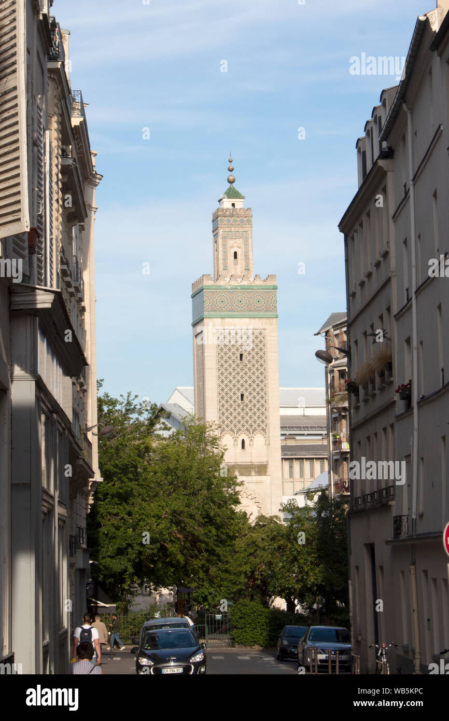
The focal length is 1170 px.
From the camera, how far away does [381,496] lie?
99.7 ft

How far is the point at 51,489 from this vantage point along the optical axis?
19.5 m

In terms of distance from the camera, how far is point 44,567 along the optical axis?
17891 mm

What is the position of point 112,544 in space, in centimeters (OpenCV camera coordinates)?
(-443, 728, 4616)

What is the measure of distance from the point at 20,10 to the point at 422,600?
16.5 metres

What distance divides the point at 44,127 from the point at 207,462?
1446 inches

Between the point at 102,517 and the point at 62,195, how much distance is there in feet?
70.8

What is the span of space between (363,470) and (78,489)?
8.18 metres

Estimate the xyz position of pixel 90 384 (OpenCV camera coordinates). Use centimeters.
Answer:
(-444, 78, 3878)

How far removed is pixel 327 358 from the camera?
42156 millimetres

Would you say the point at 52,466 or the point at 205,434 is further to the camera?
the point at 205,434

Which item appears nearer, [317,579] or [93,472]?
[93,472]

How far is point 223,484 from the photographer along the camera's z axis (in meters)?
55.4

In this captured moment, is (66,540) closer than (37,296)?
No

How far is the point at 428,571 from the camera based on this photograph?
23.9 metres

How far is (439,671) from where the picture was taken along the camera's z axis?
18094 millimetres

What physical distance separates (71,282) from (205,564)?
23795 mm

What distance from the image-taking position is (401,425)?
27719 millimetres

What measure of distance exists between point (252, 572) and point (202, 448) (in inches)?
308

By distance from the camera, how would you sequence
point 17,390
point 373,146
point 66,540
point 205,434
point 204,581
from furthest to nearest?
point 205,434 → point 204,581 → point 373,146 → point 66,540 → point 17,390

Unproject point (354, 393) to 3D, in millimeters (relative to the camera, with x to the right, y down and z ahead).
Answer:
(3936, 1013, 35438)

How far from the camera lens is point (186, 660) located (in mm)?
22734

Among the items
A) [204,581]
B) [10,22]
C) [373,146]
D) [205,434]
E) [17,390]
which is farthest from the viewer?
[205,434]
